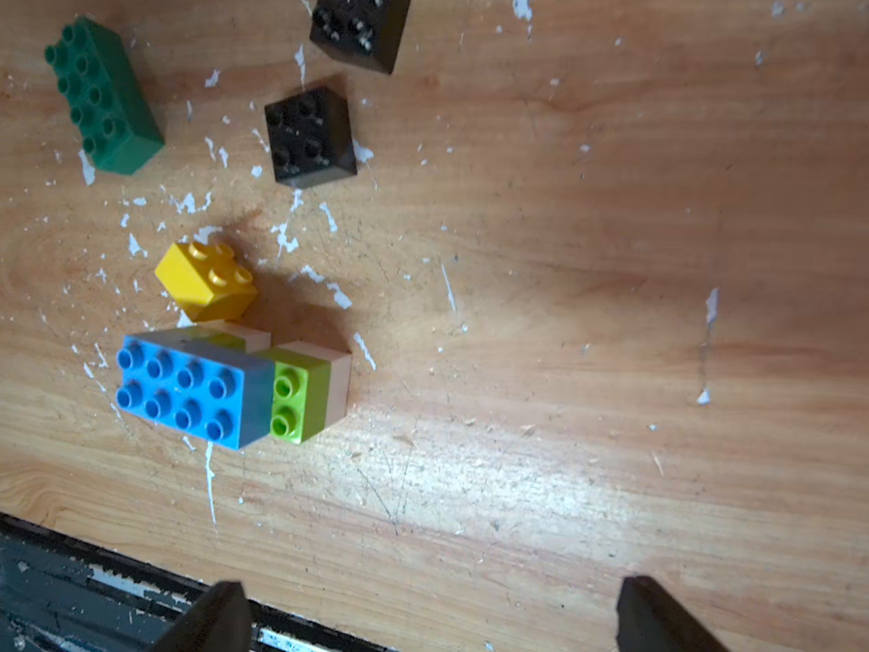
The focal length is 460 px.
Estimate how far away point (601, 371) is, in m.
0.189
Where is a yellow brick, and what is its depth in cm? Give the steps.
Position in the image: (204, 279)
Opposite edges: (177, 303), (234, 258)
Size in the image = √((234 − 177)² + (303 − 258)²) = 73 px
Physical size ≈ 3.4 cm
Depth = focal length × physical size ÷ size in the image = 460 × 3.4 ÷ 73 = 21.4 cm
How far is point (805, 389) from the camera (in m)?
0.167
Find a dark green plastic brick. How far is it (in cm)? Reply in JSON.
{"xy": [87, 59], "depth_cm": 22.7}
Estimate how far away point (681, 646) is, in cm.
7.5
